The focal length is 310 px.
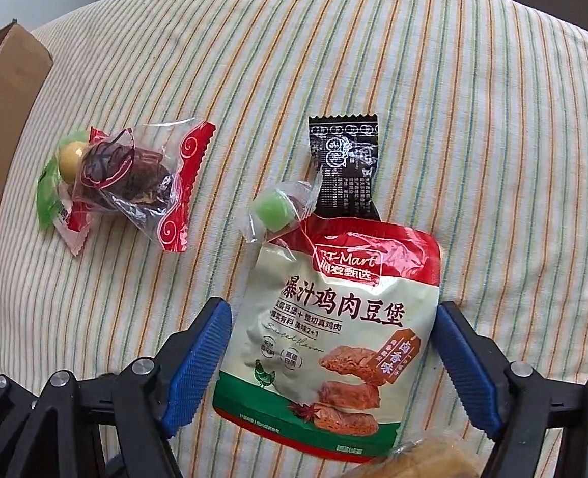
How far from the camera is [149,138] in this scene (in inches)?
4.47

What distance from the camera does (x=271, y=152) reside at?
13.2cm

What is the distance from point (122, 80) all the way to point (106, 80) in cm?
1.8

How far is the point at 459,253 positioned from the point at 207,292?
10.5 cm

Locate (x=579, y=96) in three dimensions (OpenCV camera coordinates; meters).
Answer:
(0.158, -0.079, 0.105)

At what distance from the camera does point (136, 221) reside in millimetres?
113

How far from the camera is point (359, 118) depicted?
116 mm

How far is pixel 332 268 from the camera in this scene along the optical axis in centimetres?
10.9

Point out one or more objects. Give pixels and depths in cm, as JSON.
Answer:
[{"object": "black packet", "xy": [346, 165], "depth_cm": 11.5}]

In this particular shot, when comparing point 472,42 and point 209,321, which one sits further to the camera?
point 472,42

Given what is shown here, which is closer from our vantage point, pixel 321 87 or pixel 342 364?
pixel 342 364

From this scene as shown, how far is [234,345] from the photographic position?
0.397 ft

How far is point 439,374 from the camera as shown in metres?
0.106

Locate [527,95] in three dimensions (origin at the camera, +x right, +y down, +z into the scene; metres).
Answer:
(0.116, -0.072, 0.113)

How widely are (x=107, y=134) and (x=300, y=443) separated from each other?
18.7cm

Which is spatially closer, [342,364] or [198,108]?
[342,364]

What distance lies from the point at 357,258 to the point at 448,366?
51 mm

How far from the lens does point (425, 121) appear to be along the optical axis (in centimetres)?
12.1
